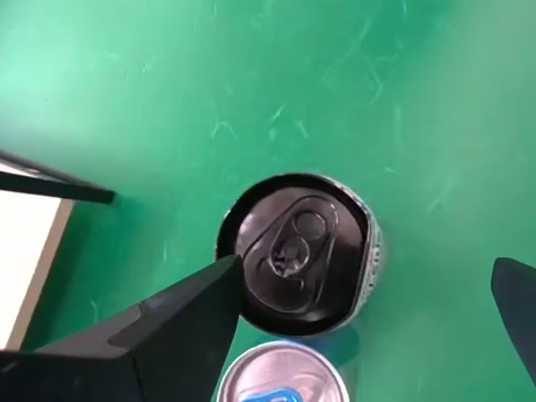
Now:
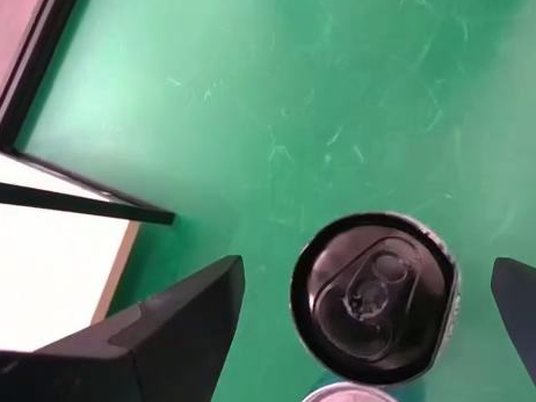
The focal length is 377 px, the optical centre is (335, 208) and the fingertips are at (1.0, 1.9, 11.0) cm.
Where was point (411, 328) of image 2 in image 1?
[331, 279]
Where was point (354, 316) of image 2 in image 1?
[278, 274]
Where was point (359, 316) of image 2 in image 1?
[283, 273]
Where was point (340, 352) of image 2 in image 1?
[267, 309]
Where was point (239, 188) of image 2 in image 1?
[181, 165]
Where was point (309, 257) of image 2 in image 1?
[233, 222]
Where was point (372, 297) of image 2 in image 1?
[295, 254]
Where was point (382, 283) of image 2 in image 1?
[303, 240]
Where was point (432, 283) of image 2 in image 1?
[349, 235]
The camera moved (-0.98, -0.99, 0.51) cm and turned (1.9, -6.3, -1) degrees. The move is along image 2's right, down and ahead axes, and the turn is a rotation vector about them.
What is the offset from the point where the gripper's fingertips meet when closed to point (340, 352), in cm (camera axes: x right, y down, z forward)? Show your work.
Same point in image 1: (267, 309)
Lens distortion: small
Corrected for the turn = (267, 309) rotated by (-1.9, 6.3, 1) degrees = (307, 320)
Disparity in x = 307 - 340 = -33 px
Pixels from centre = 307 - 335 = -28 px
Depth = (focal length × move right - pixels from centre × move ahead) / disparity = (377 × (-0.98) - (-28) × 0.51) / (-33) = (-369.46 - (-14.28)) / (-33) = -355.18 / (-33) = 10.8 cm
Right of the camera = (x - centre x) × depth / focal length = (340 - 335) × 10.8 / 377 = 0.1 cm
Down from the camera = (y - centre y) × depth / focal length = (352 - 208) × 10.8 / 377 = 4.1 cm
Offset = (right, down, depth) - fingertips = (0.1, 4.1, 10.8) - (1.0, 1.9, 11.0) = (-0.9, 2.2, -0.2) cm
Between the fingers? no
